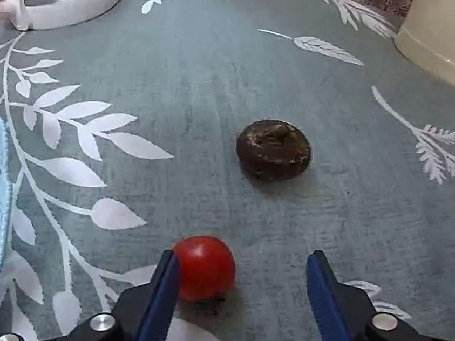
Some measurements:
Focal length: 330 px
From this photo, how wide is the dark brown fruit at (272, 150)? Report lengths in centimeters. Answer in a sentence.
From the image, the width of the dark brown fruit at (272, 150) is estimated at 4.2 cm.
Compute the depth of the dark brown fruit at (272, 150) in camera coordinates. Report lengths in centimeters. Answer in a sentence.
In camera coordinates, the dark brown fruit at (272, 150) has a depth of 18.1 cm.
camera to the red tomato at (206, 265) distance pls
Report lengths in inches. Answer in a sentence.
Measured from the camera, the red tomato at (206, 265) is 5.0 in away.
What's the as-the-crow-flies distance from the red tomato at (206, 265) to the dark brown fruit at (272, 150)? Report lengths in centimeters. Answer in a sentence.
distance from the red tomato at (206, 265) to the dark brown fruit at (272, 150) is roughly 7.8 cm
